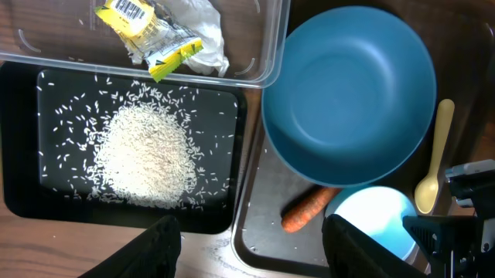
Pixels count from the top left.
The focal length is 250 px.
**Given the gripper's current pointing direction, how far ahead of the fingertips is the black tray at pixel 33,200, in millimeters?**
about 181 mm

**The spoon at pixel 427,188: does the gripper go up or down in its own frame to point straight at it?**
down

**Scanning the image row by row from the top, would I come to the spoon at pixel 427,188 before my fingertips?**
yes

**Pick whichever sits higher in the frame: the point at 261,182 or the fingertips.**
the point at 261,182

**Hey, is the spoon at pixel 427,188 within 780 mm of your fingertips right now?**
yes

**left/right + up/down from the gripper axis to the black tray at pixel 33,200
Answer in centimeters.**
27.7 cm to the left and 13.9 cm down

